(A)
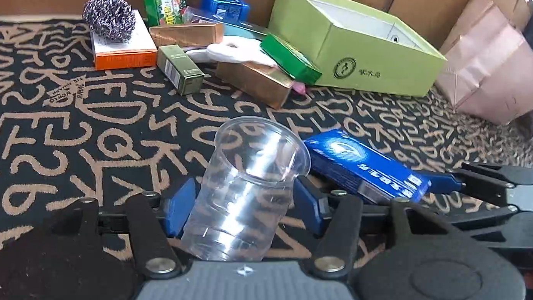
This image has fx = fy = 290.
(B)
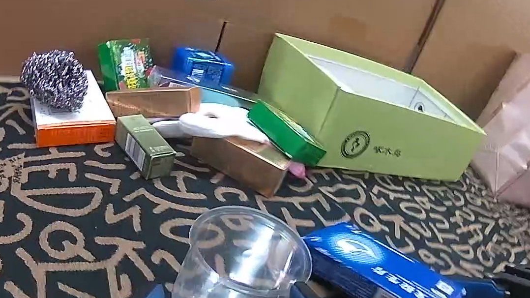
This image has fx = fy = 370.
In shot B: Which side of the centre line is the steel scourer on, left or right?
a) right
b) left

b

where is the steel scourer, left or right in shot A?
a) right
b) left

b

